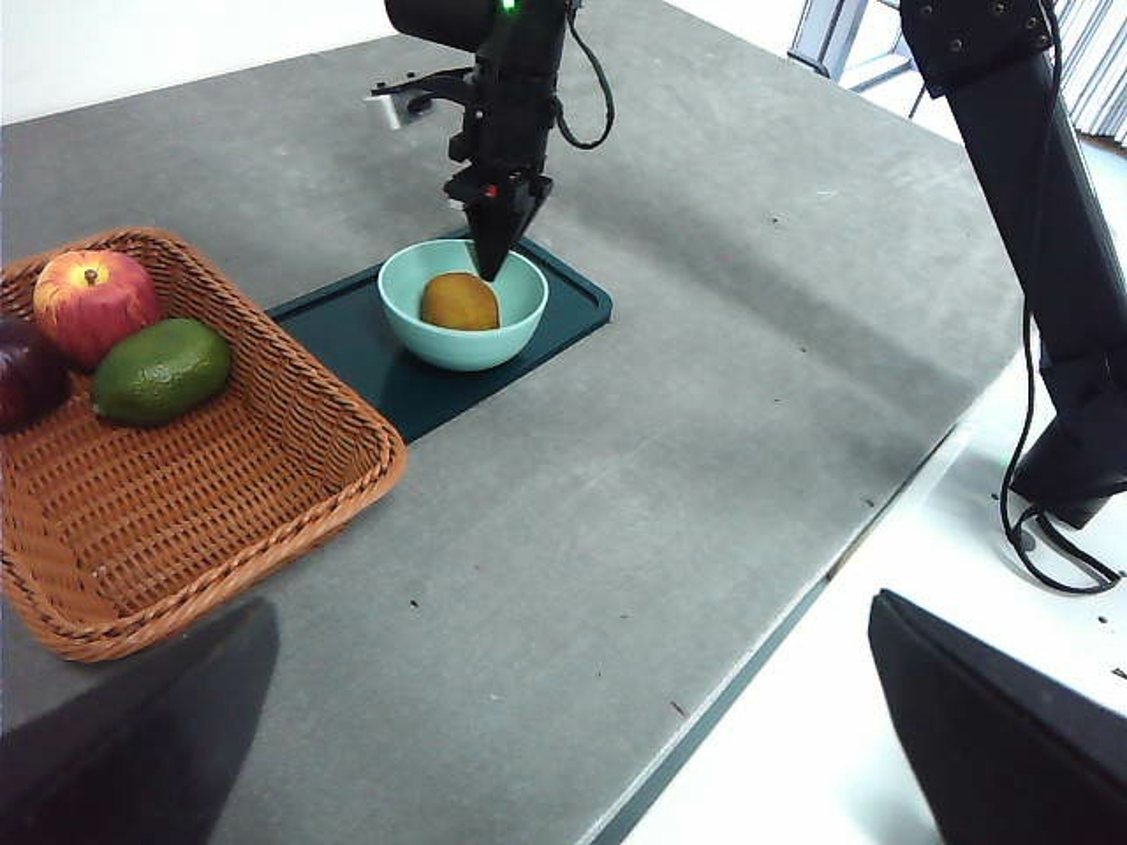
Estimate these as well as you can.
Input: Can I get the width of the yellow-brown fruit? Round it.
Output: 2 inches
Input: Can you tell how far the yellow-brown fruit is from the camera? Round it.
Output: 22 inches
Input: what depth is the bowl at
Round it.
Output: 24 inches
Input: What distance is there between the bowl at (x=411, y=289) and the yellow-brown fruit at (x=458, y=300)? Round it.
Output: 2 inches
